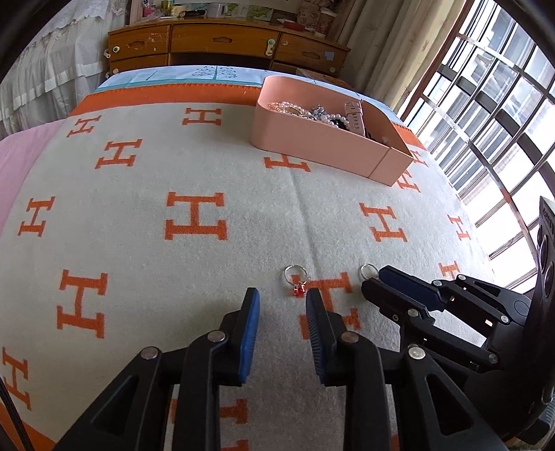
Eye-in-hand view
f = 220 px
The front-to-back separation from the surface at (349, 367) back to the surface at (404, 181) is 19.6 cm.
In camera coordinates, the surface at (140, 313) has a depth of 10.8 cm.
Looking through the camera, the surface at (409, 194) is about 24.8 cm away.
